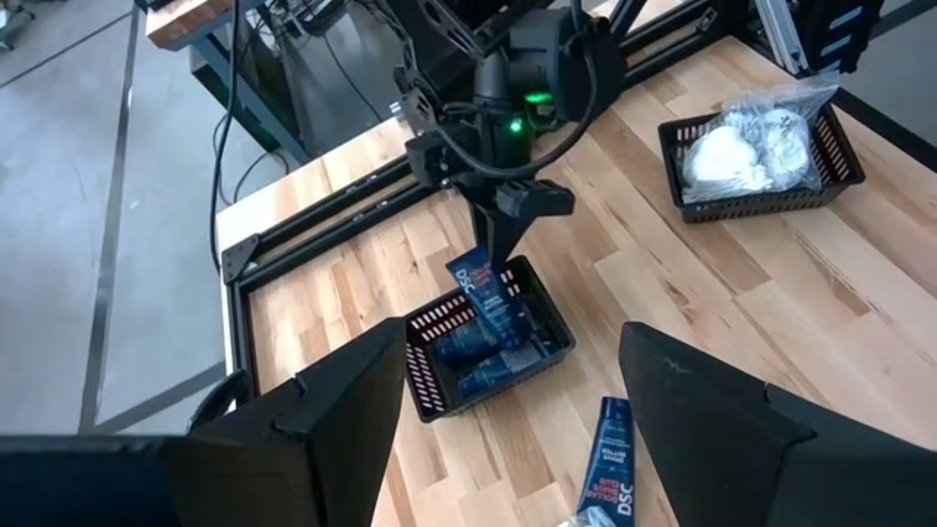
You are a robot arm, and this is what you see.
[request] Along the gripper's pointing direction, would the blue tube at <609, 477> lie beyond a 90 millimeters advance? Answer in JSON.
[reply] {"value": true}
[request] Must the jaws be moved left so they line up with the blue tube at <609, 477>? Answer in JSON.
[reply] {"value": false}
